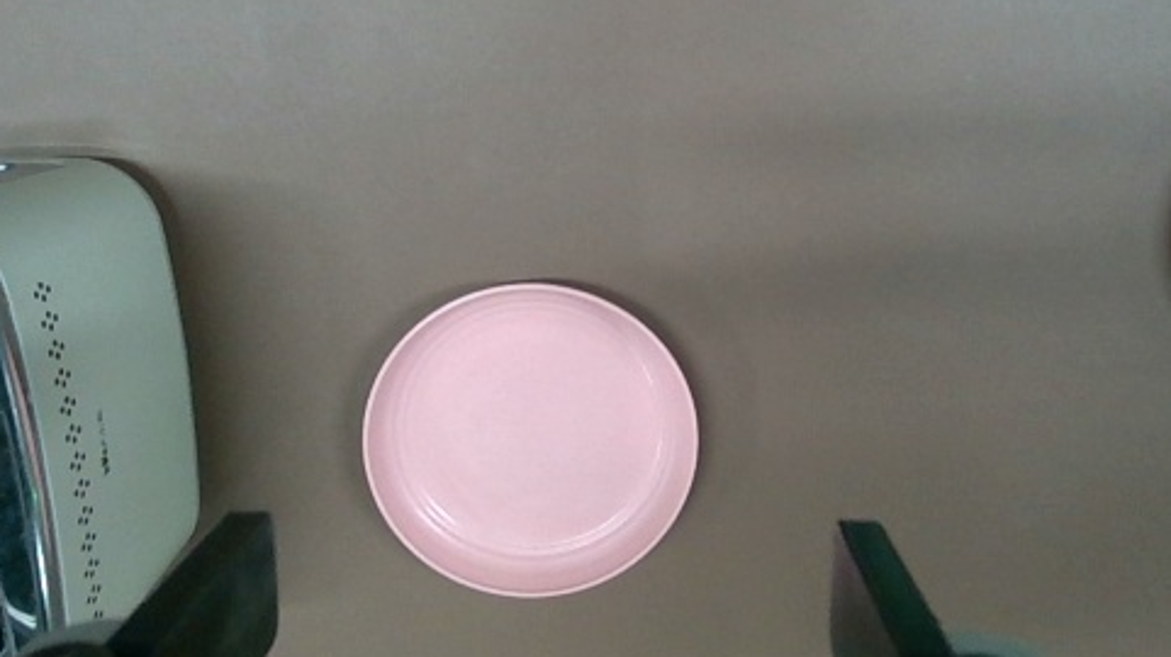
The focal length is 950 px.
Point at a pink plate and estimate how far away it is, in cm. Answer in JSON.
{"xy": [529, 412], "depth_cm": 57.6}
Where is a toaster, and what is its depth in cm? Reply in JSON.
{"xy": [10, 412], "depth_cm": 38.4}
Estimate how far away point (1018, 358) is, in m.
0.588
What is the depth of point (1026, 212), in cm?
57.1
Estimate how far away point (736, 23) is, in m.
0.543
